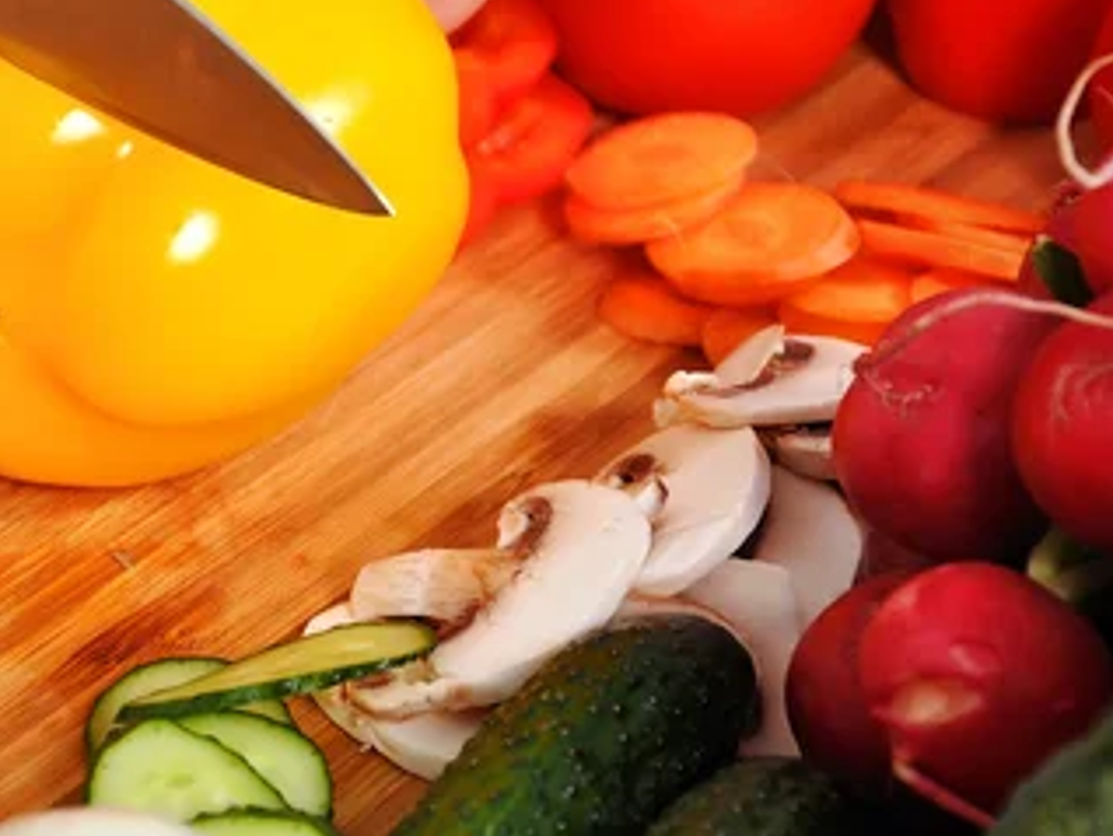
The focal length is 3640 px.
How long is the cucumber slice seen at (292, 669) at its longest point? [inches]
Answer:
around 1.7 inches
Not the pixel distance, the real one: how far is the cucumber slice seen at (292, 669) from the yellow bell pepper seen at (124, 225)? [inches]
Answer:
around 2.8 inches
how long the mushroom seen at (526, 603) is? [inches]
Answer:
around 1.8 inches
